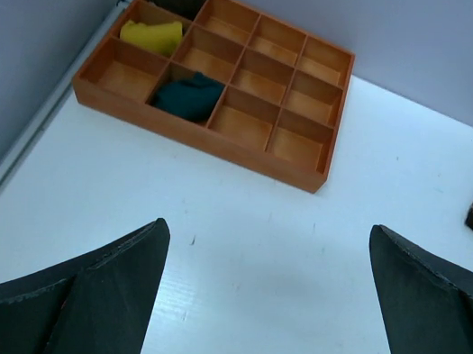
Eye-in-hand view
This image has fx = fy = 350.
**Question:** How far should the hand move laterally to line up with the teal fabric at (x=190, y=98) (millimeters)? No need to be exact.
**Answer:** 121 mm left

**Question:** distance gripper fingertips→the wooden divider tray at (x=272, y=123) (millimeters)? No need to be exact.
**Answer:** 407 mm

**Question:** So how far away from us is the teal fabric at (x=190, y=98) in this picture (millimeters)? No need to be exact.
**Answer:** 471 mm

